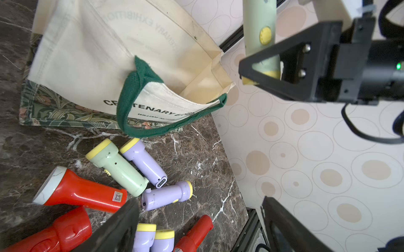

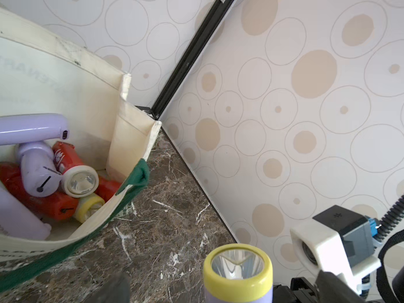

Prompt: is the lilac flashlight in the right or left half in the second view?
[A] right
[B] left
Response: B

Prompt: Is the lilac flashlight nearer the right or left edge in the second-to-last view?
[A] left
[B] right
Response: A

